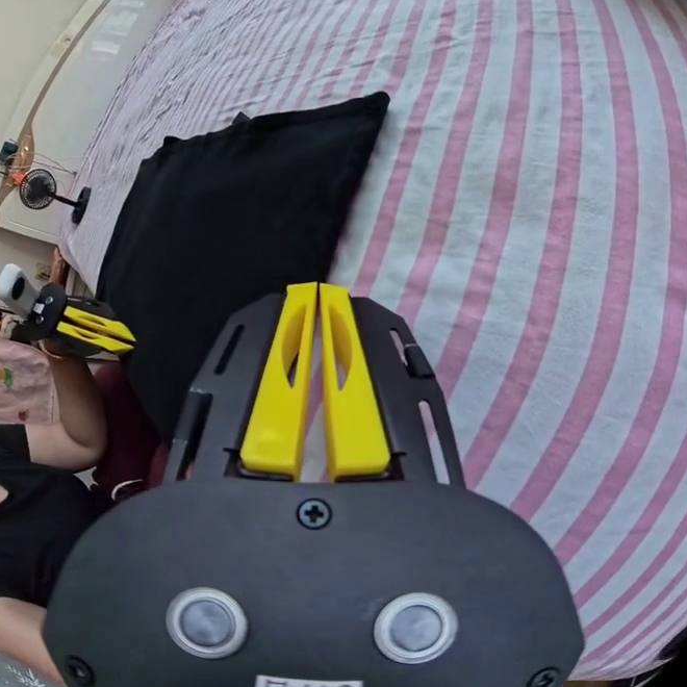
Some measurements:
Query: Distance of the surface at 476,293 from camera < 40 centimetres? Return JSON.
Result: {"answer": true}
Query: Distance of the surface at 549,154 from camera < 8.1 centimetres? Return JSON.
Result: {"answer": false}
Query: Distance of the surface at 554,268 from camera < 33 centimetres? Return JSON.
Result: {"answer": true}
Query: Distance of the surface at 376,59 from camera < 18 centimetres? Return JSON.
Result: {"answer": false}
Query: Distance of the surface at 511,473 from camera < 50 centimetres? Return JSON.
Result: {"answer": true}
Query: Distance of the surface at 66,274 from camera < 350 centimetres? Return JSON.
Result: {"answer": true}
